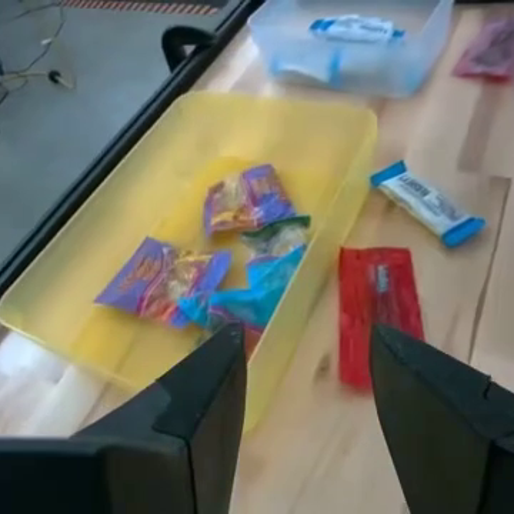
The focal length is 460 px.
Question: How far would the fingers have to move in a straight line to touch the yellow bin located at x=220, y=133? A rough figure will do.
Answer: About 357 millimeters from the yellow bin.

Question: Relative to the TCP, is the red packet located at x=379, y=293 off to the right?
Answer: Yep

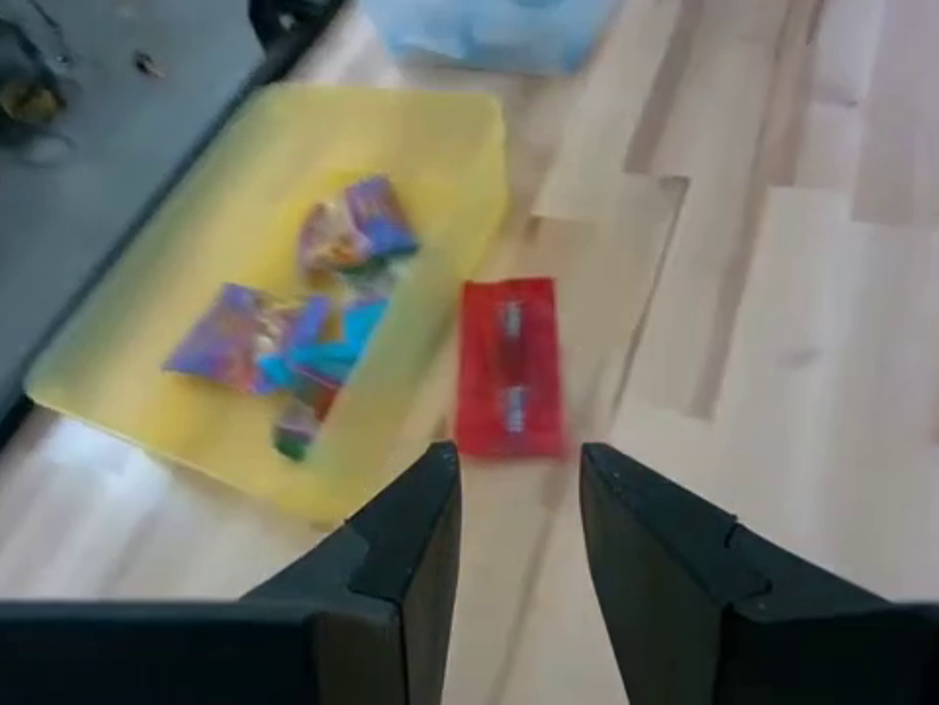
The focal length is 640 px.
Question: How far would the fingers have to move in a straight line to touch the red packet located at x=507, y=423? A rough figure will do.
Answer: About 208 millimeters from the red packet located at x=507, y=423.

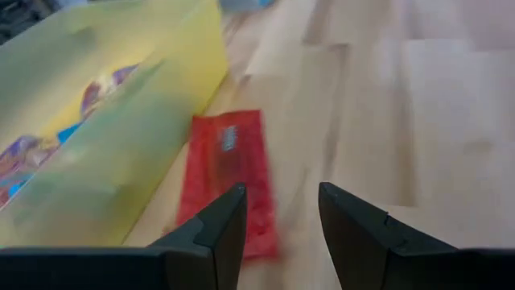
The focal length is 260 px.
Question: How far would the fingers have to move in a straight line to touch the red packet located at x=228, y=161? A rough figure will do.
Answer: About 62 millimeters from the red packet located at x=228, y=161.

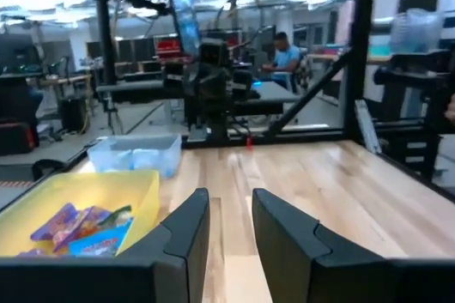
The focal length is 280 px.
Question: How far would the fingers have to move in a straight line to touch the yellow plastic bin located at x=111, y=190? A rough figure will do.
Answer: About 408 millimeters from the yellow plastic bin.

